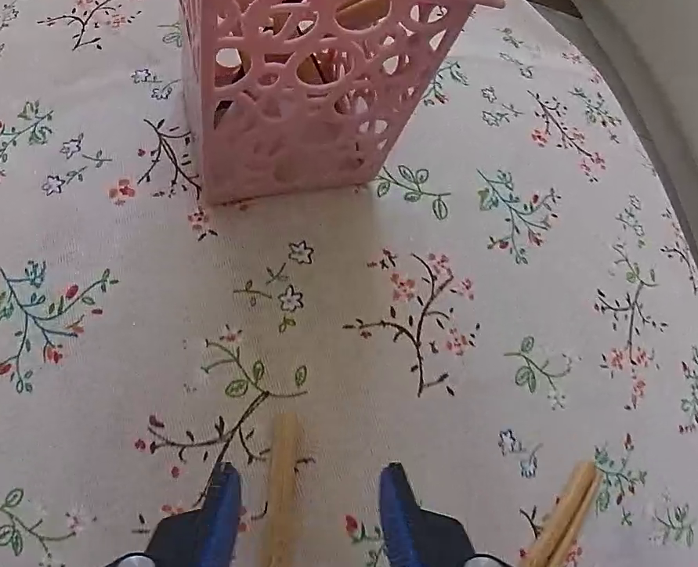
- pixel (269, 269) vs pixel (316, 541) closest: pixel (316, 541)
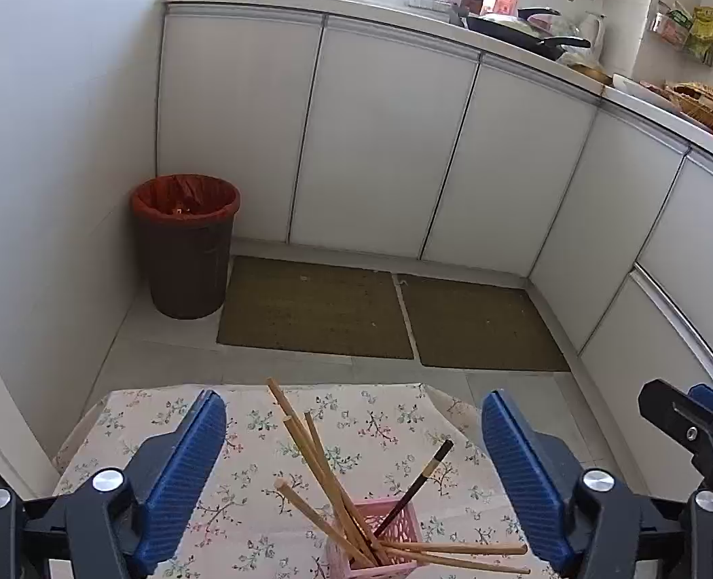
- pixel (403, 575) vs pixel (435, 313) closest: pixel (403, 575)
